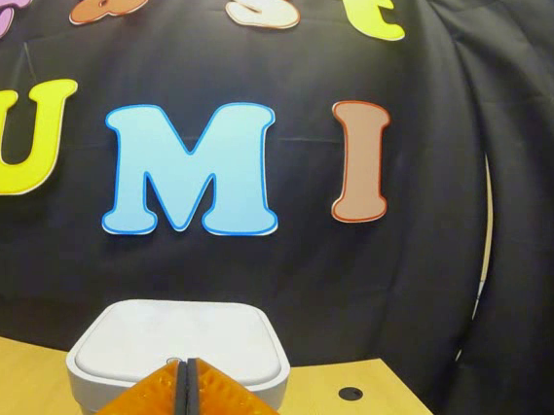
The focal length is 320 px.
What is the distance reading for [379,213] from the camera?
68.3 centimetres

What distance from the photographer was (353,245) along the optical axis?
676mm

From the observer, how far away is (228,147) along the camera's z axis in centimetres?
58.4

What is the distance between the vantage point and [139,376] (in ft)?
0.64

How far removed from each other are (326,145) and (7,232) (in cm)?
74.5

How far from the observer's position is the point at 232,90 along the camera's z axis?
0.60 meters

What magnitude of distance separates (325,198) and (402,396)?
1.755 ft

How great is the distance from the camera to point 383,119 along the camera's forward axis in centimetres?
66.5

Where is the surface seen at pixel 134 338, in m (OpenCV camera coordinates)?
(-0.137, 0.152, 0.261)

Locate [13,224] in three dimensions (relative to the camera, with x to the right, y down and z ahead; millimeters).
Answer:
(-573, 34, 497)

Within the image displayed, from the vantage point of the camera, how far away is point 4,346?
0.47 metres

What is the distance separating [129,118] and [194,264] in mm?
366

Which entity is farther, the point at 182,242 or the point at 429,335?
the point at 429,335

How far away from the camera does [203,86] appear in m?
0.58

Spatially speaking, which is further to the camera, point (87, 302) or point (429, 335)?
point (429, 335)

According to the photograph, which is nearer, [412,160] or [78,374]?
[78,374]

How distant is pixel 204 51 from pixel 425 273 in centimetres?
76.6
